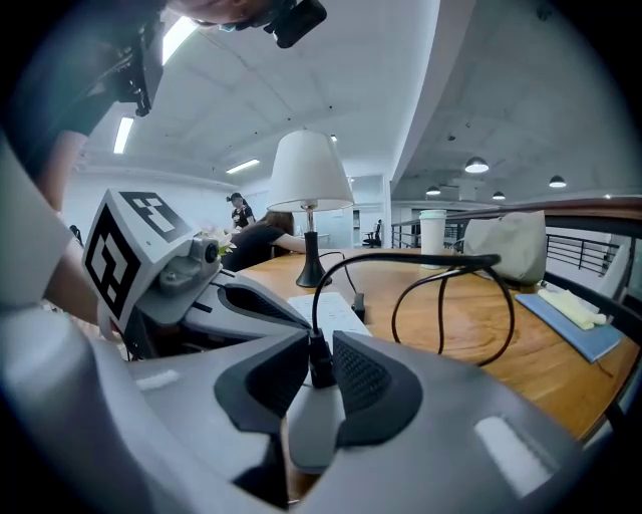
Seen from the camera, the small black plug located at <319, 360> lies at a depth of 0.10m.
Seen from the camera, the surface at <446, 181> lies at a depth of 4.21m.
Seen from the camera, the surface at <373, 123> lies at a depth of 2.81m.
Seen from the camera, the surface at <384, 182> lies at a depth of 3.60m.
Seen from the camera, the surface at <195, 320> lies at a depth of 0.08m.
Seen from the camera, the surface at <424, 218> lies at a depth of 0.42m.
